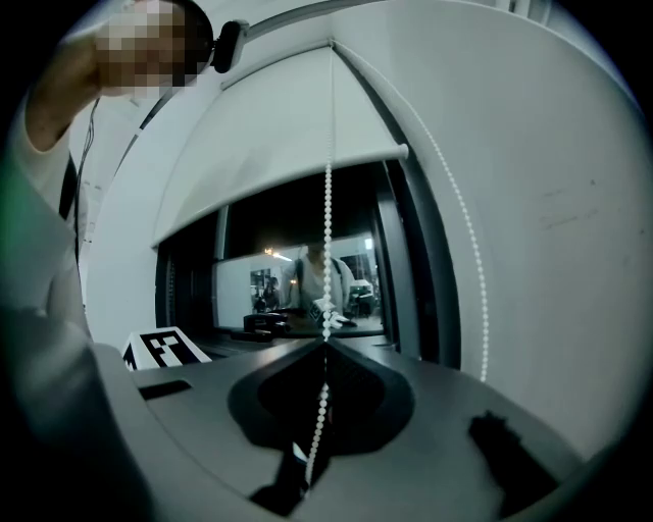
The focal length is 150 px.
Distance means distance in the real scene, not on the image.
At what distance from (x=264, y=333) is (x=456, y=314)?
36.6 cm

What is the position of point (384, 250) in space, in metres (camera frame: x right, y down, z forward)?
(0.101, -0.017, 0.264)

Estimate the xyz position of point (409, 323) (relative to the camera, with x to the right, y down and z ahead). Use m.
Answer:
(0.129, 0.101, 0.216)

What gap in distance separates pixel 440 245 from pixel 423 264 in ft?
0.12

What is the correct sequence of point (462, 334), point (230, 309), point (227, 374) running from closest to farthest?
1. point (227, 374)
2. point (462, 334)
3. point (230, 309)

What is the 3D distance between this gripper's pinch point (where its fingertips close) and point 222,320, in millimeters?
606

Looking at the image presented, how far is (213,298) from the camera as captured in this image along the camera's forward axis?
530 millimetres

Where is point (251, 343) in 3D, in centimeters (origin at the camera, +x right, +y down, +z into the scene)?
(-18.0, 19.7, 31.6)

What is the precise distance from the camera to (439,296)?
0.18 metres

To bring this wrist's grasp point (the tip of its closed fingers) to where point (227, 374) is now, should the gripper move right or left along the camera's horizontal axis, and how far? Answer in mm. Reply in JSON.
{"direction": "left", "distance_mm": 34}

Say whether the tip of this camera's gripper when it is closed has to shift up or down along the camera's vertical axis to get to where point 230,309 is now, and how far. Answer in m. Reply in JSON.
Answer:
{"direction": "down", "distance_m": 0.136}

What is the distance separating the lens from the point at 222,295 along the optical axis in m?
0.53

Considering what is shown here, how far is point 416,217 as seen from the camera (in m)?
0.21

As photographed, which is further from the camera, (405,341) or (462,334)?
(405,341)

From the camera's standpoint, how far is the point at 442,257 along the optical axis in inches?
7.35

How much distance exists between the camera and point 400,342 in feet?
0.71

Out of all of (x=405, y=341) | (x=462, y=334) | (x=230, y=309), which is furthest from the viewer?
(x=230, y=309)

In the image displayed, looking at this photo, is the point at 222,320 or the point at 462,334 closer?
the point at 462,334

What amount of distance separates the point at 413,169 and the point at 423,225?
0.10 meters

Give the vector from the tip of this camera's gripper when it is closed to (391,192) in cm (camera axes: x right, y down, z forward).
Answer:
(12.4, -17.8, 15.2)

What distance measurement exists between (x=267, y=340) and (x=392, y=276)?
300 millimetres

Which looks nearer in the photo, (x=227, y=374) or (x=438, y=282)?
(x=227, y=374)

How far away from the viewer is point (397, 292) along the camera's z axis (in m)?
0.23

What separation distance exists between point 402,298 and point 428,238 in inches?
3.94

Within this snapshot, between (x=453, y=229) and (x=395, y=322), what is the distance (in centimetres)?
16.9

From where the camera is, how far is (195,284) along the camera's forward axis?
0.47 m

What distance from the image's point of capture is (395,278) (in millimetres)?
235
